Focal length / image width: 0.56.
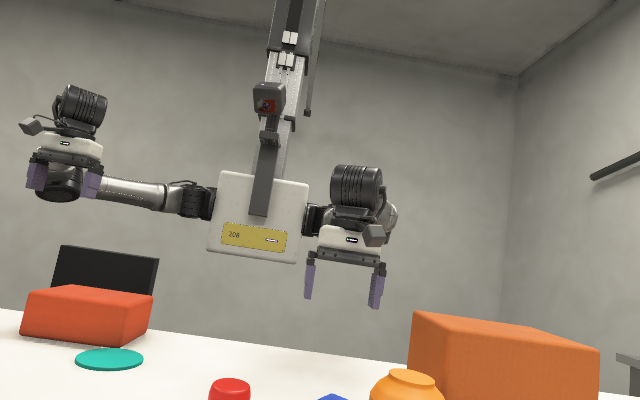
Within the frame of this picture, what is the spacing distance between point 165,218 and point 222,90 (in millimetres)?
1464

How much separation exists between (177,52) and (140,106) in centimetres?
70.3

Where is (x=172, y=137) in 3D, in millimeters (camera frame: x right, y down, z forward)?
(-1528, -648, 3814)

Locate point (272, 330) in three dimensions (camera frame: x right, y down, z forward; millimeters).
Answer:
(-470, 1293, 3646)

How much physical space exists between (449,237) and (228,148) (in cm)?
251.3

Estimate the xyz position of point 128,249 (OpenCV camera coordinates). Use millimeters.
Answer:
(-1892, 489, 3638)

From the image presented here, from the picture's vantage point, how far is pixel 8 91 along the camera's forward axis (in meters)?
3.744

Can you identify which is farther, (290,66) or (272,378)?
(290,66)

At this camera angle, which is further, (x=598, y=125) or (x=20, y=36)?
(x=20, y=36)

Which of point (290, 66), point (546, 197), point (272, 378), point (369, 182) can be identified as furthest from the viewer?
point (546, 197)

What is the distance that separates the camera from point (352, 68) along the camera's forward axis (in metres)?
4.069

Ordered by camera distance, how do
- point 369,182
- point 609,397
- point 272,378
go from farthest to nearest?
1. point 609,397
2. point 272,378
3. point 369,182

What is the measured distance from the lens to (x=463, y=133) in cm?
407.3

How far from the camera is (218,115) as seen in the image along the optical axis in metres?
3.882

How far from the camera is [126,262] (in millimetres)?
1586

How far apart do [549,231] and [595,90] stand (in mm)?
1214

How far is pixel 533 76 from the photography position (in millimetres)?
3877

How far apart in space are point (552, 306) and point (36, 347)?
3.500 meters

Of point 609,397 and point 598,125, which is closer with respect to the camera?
point 609,397

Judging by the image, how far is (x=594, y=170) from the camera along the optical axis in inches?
112.59

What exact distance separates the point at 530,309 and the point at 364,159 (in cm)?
210.9

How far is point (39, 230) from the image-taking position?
3.595m

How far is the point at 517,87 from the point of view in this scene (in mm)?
4197
